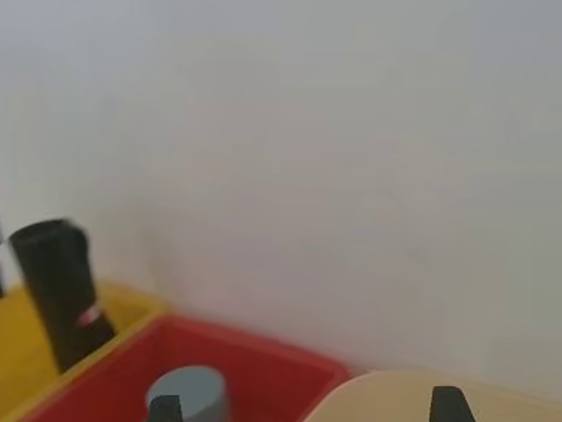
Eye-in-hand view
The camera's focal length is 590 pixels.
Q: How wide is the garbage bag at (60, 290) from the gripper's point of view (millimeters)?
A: 46 mm
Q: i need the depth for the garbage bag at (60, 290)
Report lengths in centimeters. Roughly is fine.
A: 42 cm
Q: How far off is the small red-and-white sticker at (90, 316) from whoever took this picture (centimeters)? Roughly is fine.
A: 45 cm
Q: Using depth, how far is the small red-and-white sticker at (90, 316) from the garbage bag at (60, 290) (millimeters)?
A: 34 mm
